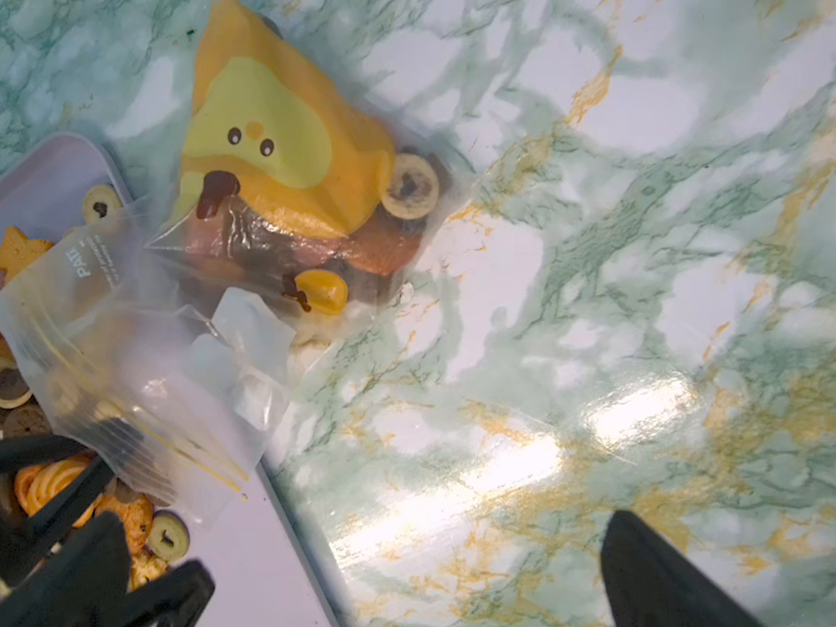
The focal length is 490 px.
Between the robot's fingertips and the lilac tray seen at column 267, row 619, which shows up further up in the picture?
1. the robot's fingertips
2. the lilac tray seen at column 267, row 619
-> 1. the robot's fingertips
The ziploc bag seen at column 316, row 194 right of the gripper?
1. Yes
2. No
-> 2. No
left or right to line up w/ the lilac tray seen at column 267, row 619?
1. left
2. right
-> 1. left
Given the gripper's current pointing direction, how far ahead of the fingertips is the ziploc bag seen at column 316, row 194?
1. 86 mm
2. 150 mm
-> 2. 150 mm
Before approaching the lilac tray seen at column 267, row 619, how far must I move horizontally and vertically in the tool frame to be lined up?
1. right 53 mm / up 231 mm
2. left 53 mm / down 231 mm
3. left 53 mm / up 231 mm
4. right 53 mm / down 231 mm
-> 2. left 53 mm / down 231 mm
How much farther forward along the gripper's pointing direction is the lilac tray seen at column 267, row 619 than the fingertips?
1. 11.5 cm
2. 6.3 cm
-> 1. 11.5 cm
